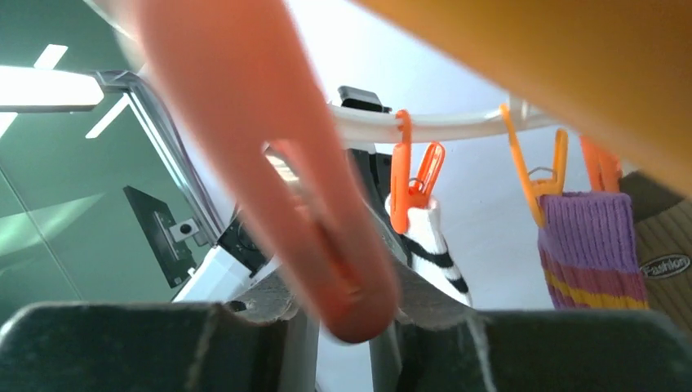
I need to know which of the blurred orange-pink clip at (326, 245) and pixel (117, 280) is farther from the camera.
Probably pixel (117, 280).

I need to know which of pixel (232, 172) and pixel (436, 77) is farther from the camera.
Probably pixel (436, 77).

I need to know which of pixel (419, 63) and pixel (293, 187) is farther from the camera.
Probably pixel (419, 63).

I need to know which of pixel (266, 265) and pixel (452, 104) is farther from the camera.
Probably pixel (452, 104).

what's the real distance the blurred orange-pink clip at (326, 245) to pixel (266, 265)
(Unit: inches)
They're about 13.2 in apart.

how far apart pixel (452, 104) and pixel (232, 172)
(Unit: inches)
My estimate is 22.0 in.

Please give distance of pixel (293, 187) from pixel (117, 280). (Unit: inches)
Looks like 63.2 in.

